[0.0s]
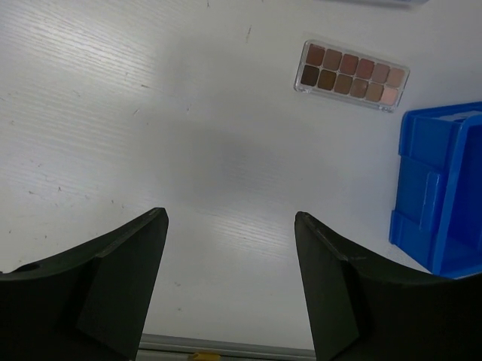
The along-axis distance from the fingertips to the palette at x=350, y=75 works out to 21.4cm.
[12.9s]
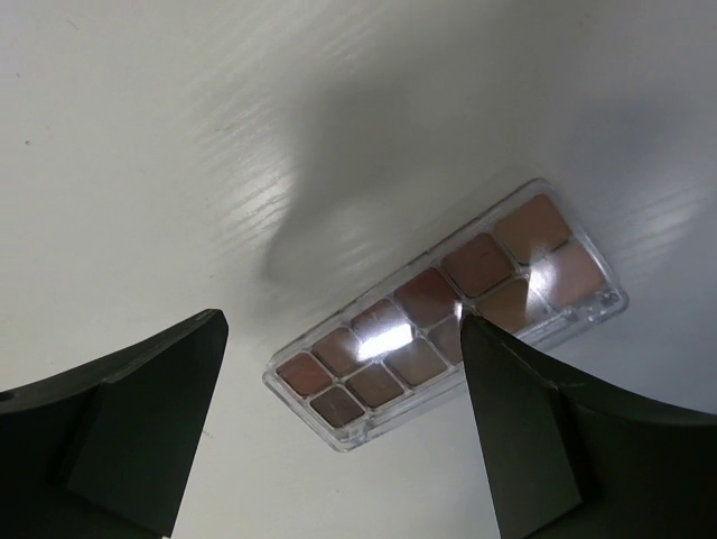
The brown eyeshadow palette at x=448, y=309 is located 4.0cm from the end effector's fingertips.
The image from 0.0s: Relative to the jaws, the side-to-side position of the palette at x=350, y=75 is 12.4cm to the right.
